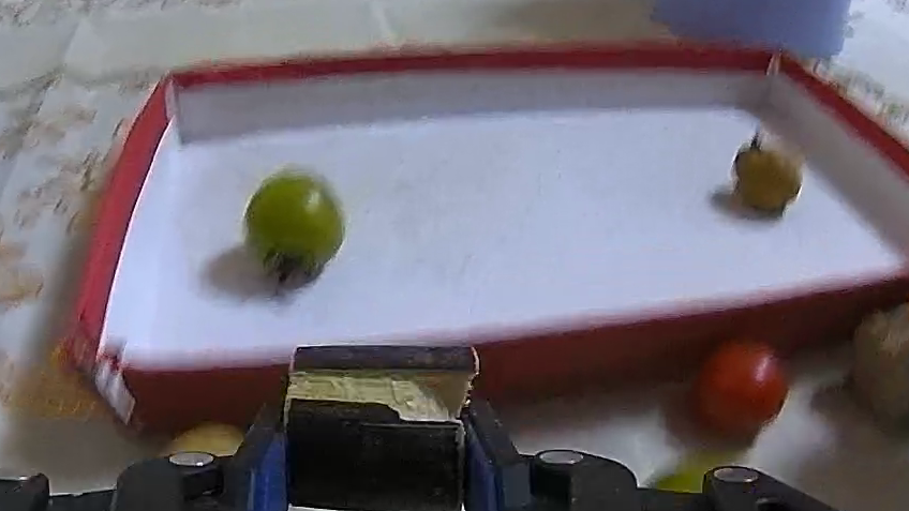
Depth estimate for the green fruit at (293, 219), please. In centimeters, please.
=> About 26.5cm from the camera.
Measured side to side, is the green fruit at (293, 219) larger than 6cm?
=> no
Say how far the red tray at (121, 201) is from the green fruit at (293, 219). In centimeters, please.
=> Just about 6.4cm.
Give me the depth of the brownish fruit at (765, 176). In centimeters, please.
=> Roughly 30.1cm.
